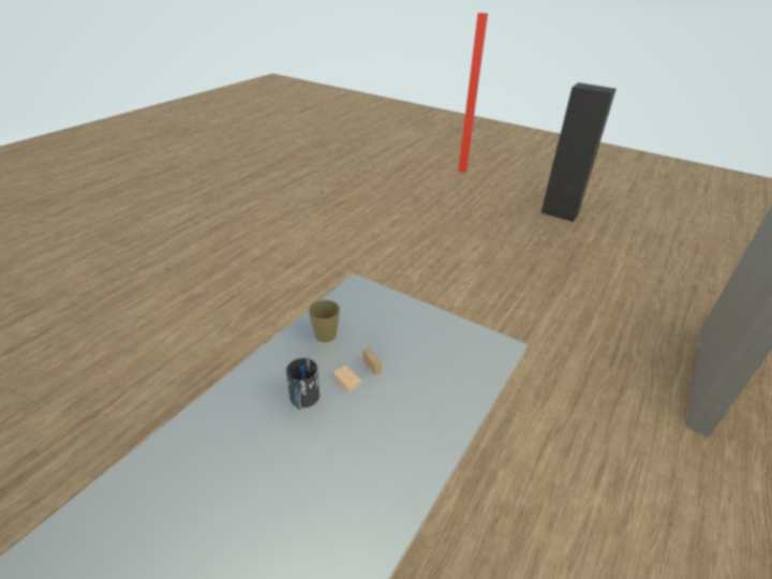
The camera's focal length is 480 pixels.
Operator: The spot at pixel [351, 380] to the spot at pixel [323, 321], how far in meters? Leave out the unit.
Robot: 0.17
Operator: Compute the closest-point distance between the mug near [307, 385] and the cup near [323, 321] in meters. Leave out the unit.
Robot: 0.14
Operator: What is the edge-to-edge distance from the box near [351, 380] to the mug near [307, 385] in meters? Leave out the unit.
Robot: 0.05
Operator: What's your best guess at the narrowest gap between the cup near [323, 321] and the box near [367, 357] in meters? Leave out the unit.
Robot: 0.10
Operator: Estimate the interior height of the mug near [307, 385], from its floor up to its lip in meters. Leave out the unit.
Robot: 0.09
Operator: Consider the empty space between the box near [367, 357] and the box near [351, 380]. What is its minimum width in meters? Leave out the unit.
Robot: 0.04
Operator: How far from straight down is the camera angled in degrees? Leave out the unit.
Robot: 53
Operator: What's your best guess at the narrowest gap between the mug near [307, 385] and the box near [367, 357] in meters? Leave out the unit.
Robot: 0.14
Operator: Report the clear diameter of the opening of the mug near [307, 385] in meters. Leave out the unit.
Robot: 0.07
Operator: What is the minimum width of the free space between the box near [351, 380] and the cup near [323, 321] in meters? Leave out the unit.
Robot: 0.11
